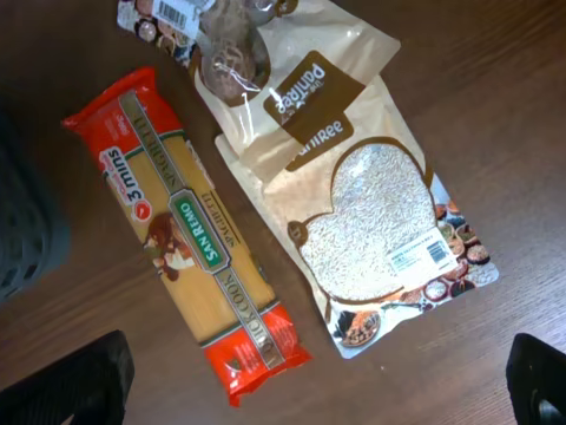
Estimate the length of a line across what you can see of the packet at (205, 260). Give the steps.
Actual size ≈ 29.8 cm
Edges: (105, 92), (274, 374)
Apparent size = √((274 − 105)² + (374 − 92)²) = 329 px
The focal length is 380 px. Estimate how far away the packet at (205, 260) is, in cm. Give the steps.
Distance from the camera = focal length × actual size / apparent size = 380 × 29.8 / 329 = 34.4 cm
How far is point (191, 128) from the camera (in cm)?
36.9
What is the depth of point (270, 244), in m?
0.364
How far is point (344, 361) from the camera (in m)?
0.360
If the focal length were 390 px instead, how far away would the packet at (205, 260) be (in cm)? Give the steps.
Distance from the camera = focal length × actual size / apparent size = 390 × 29.8 / 329 = 35.3 cm
